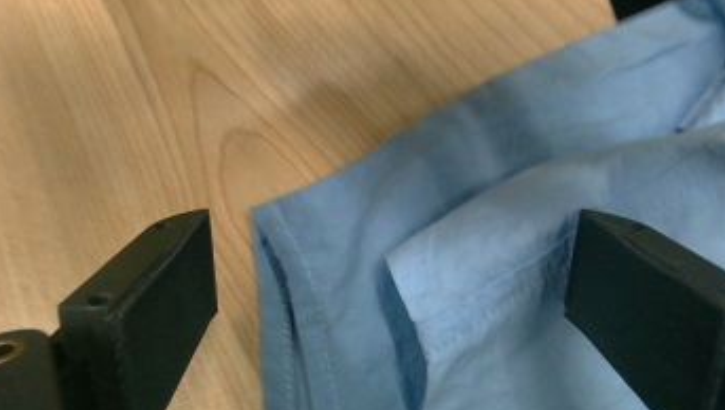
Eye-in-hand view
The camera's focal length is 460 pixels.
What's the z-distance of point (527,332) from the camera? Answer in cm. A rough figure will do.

9 centimeters

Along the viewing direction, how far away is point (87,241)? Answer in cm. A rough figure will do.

12 centimeters

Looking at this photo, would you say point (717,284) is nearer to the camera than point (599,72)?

yes

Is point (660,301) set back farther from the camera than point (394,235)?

no

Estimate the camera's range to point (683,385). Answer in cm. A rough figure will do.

7 centimeters

